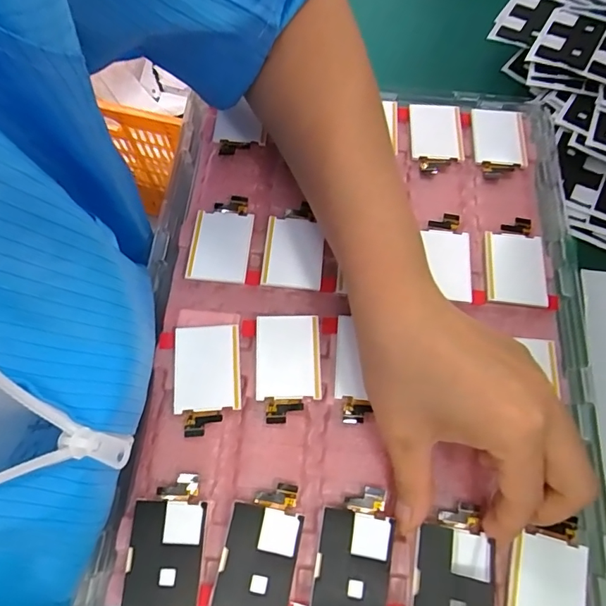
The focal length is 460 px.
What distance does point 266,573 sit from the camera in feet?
0.705

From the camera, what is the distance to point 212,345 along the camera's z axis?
25.5 cm

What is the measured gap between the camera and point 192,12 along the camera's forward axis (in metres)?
0.190

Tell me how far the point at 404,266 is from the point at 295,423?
0.101m

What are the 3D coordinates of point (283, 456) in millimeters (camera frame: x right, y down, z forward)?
(-10, 80, 239)

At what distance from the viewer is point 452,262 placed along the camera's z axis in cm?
27.4

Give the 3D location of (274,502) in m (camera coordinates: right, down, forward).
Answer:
(-0.014, 0.099, 0.228)

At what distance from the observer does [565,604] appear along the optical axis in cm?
21.4

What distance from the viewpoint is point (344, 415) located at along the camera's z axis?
24.6 centimetres

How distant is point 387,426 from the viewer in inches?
8.25

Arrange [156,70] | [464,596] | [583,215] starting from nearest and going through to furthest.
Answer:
1. [464,596]
2. [583,215]
3. [156,70]

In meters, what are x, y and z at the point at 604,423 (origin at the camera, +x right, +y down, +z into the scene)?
(0.233, 0.093, 0.355)

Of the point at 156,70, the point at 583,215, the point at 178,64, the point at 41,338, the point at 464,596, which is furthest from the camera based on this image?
the point at 156,70

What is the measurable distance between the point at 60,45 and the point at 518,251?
25.8 centimetres

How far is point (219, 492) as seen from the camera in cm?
23.5

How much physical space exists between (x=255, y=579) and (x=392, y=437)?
92 millimetres

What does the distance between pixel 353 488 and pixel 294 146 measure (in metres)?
0.179

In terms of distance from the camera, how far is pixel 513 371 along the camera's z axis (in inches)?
7.48

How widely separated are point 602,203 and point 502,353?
0.298 meters

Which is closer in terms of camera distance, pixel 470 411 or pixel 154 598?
pixel 470 411

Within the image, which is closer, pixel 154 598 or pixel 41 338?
pixel 41 338

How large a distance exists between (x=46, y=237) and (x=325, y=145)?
13.1cm
